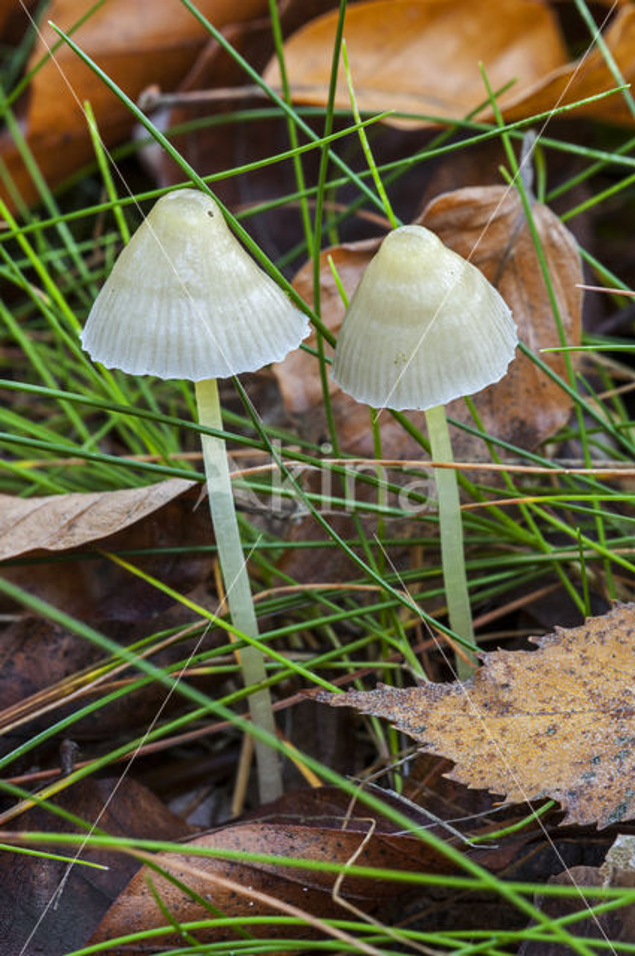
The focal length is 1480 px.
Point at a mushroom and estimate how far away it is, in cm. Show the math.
Position in the image: (202, 345)
Opposite edges: (171, 193), (274, 798)
Size in pixels = sqrt((274 - 171)**2 + (798 - 193)**2) = 614 px
Actual size ~ 5.5 cm
Distance = focal length * actual size / size in pixels = 1480 * 5.5 / 614 = 13.3 cm
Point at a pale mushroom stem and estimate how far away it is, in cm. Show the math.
Position in the image: (238, 581)
Opposite edges: (202, 381), (274, 799)
Size in pixels = sqrt((274 - 202)**2 + (799 - 381)**2) = 424 px
Actual size ~ 4.2 cm
Distance = focal length * actual size / size in pixels = 1480 * 4.2 / 424 = 14.7 cm
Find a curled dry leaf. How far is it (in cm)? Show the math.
Position in the image: (274, 879)
Opposite edges: (100, 923), (417, 840)
Size in pixels = sqrt((417 - 100)**2 + (923 - 840)**2) = 328 px
Actual size ~ 2.9 cm
Distance = focal length * actual size / size in pixels = 1480 * 2.9 / 328 = 13.1 cm
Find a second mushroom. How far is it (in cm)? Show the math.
Position in the image: (426, 360)
Opposite edges: (408, 226), (466, 669)
Size in pixels = sqrt((466 - 408)**2 + (669 - 226)**2) = 447 px
Actual size ~ 4.1 cm
Distance = focal length * actual size / size in pixels = 1480 * 4.1 / 447 = 13.6 cm
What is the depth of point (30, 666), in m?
0.157
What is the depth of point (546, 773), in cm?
12.9
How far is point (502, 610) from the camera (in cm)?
16.2
